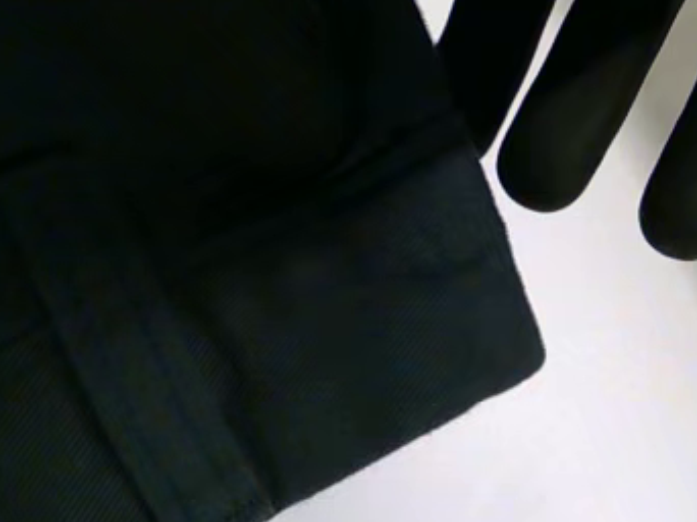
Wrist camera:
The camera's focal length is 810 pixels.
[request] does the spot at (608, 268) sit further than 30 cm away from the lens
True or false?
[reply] true
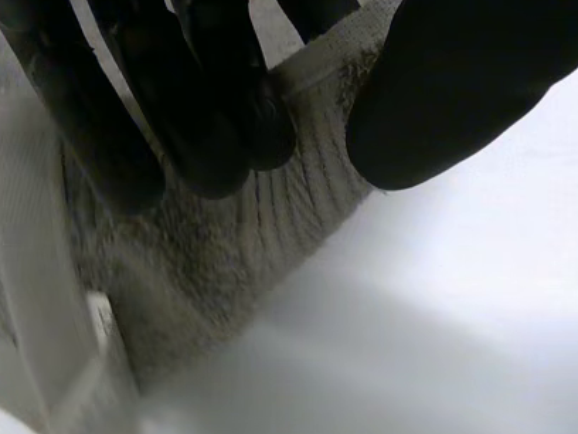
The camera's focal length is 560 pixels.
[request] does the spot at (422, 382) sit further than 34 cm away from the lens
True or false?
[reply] false
